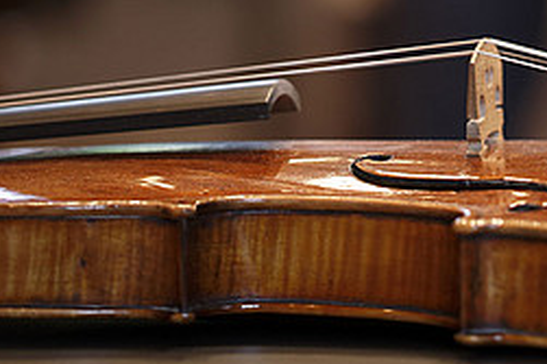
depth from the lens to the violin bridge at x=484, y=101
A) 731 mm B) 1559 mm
A
